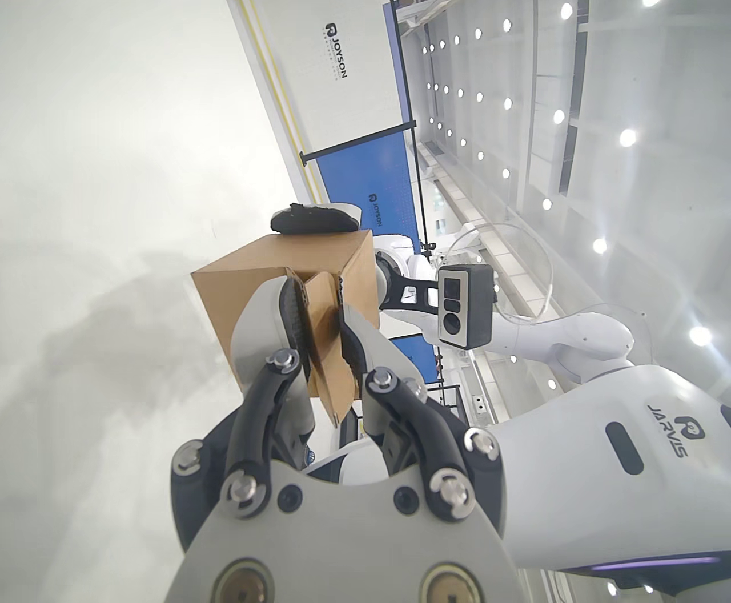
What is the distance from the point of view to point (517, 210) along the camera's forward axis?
5.821 metres

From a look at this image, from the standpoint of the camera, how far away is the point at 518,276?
5.806 metres

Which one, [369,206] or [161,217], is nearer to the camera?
[161,217]

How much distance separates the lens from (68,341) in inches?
5.75

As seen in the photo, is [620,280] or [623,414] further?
[620,280]

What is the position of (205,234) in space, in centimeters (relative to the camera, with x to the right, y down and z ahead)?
(-15.1, -7.5, 28.4)

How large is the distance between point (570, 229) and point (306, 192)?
15.948 ft

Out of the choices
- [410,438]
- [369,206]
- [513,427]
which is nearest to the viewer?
[410,438]

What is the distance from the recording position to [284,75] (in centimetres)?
235.8

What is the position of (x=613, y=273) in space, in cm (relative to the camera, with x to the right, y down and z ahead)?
(432.7, -54.9, 424.5)

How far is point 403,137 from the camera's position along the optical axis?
2.548m

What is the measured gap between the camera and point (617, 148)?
3573 millimetres

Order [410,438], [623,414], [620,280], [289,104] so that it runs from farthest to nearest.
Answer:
1. [620,280]
2. [289,104]
3. [623,414]
4. [410,438]

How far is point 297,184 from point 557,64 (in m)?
4.743

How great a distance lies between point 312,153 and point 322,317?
121.36 inches

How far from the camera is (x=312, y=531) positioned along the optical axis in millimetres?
51

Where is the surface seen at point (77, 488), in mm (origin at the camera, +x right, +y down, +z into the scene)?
(-149, 100, 135)

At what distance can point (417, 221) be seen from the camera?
311.4 centimetres

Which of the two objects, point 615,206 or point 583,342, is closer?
point 583,342

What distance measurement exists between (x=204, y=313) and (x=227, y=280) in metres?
0.149

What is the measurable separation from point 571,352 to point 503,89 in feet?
21.764

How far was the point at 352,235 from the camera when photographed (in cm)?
18.2

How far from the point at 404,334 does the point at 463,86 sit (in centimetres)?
582.0
